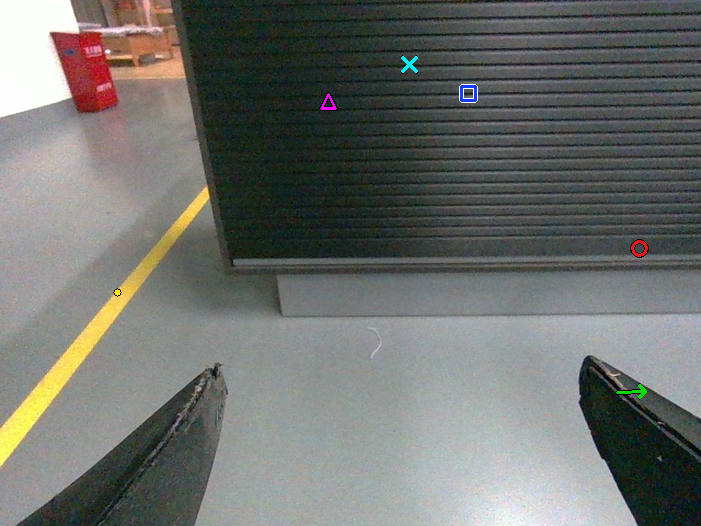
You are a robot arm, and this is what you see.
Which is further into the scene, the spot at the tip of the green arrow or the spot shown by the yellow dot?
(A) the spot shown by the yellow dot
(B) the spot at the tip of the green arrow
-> A
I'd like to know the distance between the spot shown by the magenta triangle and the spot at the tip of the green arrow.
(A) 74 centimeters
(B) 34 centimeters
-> A
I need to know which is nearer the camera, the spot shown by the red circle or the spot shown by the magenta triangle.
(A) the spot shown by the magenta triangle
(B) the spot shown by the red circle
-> A
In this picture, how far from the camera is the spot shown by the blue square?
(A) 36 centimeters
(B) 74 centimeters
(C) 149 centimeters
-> B
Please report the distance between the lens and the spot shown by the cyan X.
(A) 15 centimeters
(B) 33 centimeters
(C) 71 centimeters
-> C
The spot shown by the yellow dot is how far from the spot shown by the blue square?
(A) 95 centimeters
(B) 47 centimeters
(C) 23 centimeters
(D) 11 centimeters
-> A
